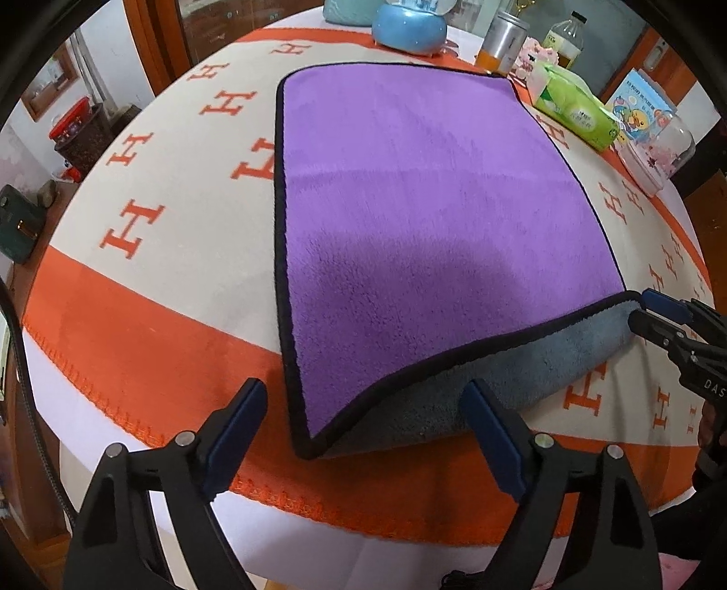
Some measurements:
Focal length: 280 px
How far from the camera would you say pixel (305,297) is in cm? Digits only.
13.9

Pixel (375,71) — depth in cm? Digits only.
21.3

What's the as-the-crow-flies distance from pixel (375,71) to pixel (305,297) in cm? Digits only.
25.5

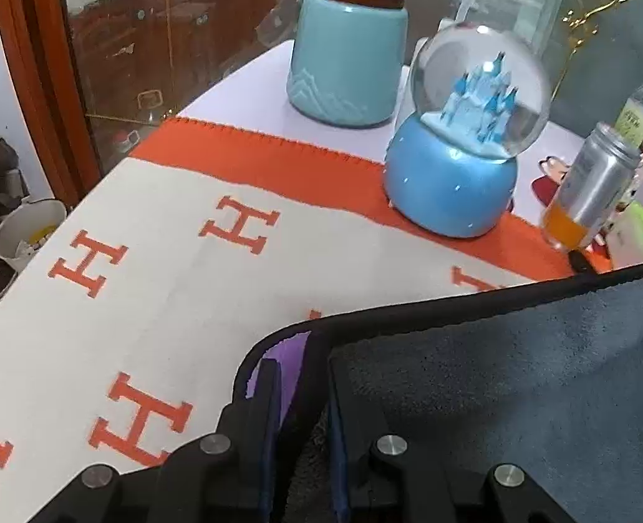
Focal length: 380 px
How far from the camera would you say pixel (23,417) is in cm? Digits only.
15.0

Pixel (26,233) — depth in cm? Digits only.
99.8

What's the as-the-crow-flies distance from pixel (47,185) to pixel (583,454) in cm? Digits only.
134.6

